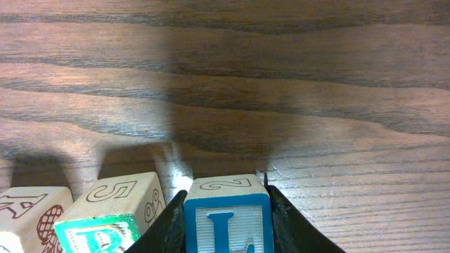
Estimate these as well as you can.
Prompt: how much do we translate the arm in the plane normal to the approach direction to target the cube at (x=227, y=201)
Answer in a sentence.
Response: Shift 0.002 meters to the right and 0.013 meters up.

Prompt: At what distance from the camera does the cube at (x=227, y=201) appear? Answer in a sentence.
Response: It's about 0.081 meters away.

